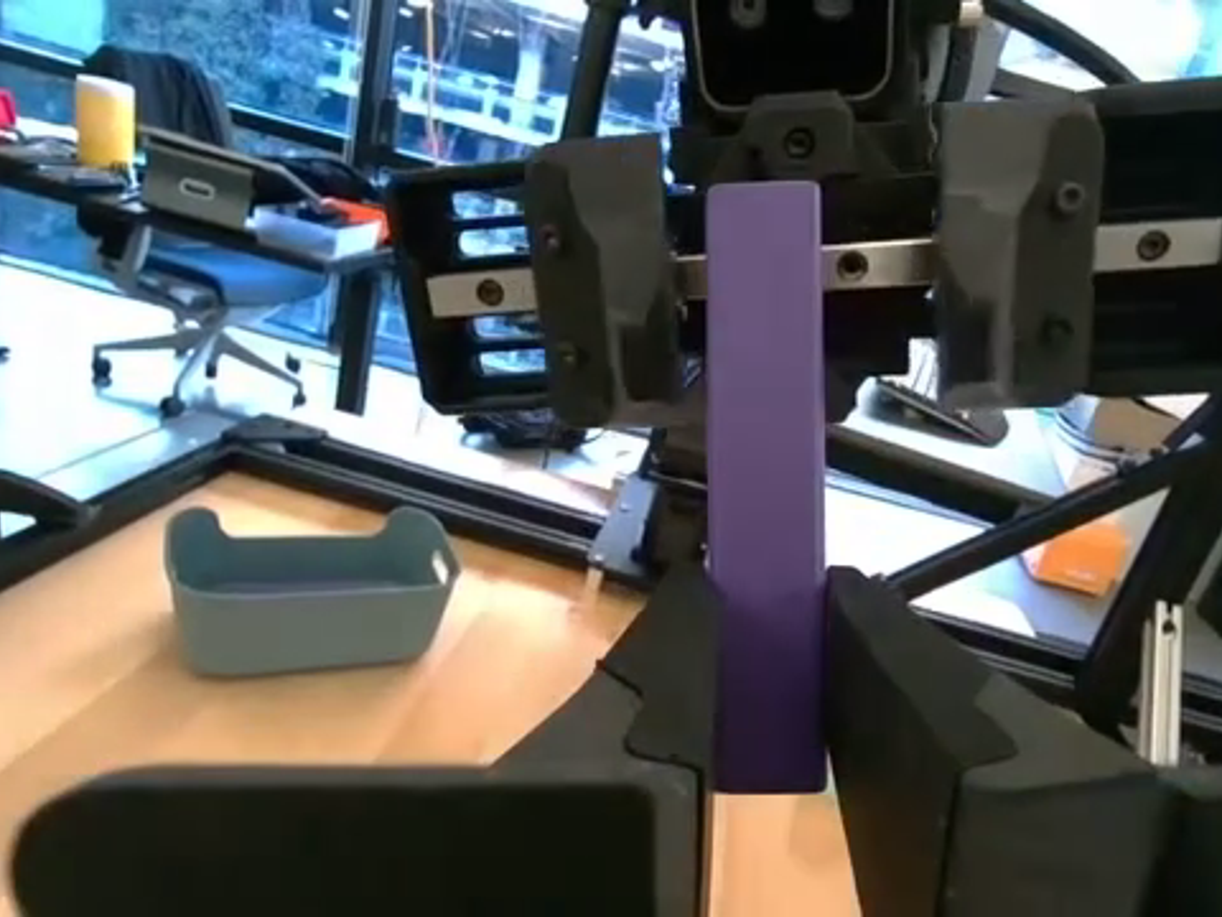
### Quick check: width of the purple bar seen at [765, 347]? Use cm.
around 1.4 cm

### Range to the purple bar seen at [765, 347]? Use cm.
around 10.5 cm

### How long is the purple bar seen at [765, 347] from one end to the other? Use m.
around 0.075 m

